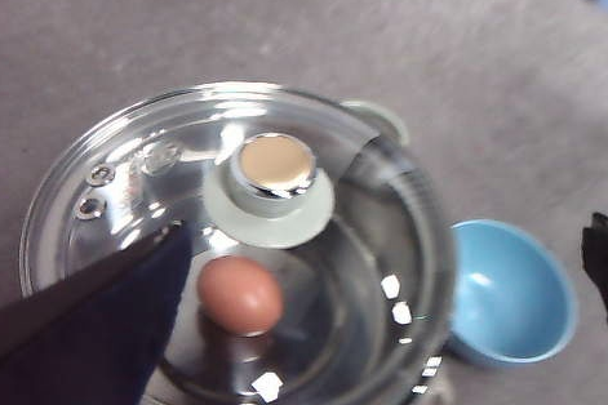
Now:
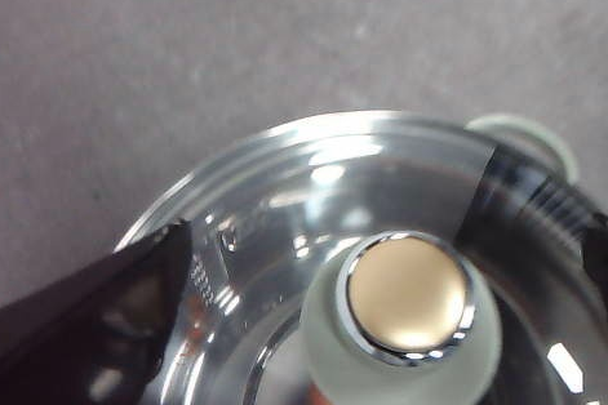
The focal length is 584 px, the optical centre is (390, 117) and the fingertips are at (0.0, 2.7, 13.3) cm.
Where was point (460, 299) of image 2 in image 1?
[305, 174]
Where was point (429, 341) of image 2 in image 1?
[285, 188]
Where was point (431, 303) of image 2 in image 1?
[289, 173]
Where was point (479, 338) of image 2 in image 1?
[317, 203]
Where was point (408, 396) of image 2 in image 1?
[271, 226]
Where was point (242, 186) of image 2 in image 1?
[165, 124]
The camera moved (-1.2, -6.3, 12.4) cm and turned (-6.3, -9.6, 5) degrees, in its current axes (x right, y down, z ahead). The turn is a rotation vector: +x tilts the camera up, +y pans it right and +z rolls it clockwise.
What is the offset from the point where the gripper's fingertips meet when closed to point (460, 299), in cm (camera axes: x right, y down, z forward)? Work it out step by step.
Match in image 1: (305, 174)
Lens distortion: small
Corrected for the turn = (305, 174) rotated by (6.3, 9.6, -5) degrees = (406, 112)
Shift in y = 112 - 299 = -187 px
Pixels from centre = 112 - 117 = -5 px
Depth = (focal length * move down - pixels from centre * move ahead) / shift = (584 * (-6.3) - (-5) * 12.4) / (-187) = (-3679.2 - (-62)) / (-187) = -3617.2 / (-187) = 19.3 cm
Right of the camera = (x - centre x) * depth / focal length = (460 - 390) * 19.3 / 584 = 2.3 cm
Down from the camera = (y - centre y) * depth / focal length = (299 - 117) * 19.3 / 584 = 6.0 cm
From the fingertips = (right, down, depth) - fingertips = (2.3, 6.0, 19.3) - (0.0, 2.7, 13.3) = (2.3, 3.3, 6.0) cm
Between the fingers? no
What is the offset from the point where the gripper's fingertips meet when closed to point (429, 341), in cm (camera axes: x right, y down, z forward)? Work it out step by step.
Match in image 1: (285, 188)
Lens distortion: small
Corrected for the turn = (285, 188) rotated by (6.3, 9.6, -5) degrees = (388, 127)
Shift in y = 127 - 341 = -214 px
Pixels from centre = 127 - 117 = 10 px
Depth = (focal length * move down - pixels from centre * move ahead) / shift = (584 * (-6.3) - 10 * 12.4) / (-214) = (-3679.2 - 124) / (-214) = -3803.2 / (-214) = 17.8 cm
Right of the camera = (x - centre x) * depth / focal length = (429 - 390) * 17.8 / 584 = 1.2 cm
Down from the camera = (y - centre y) * depth / focal length = (341 - 117) * 17.8 / 584 = 6.8 cm
From the fingertips = (right, down, depth) - fingertips = (1.2, 6.8, 17.8) - (0.0, 2.7, 13.3) = (1.2, 4.1, 4.5) cm
Between the fingers? no
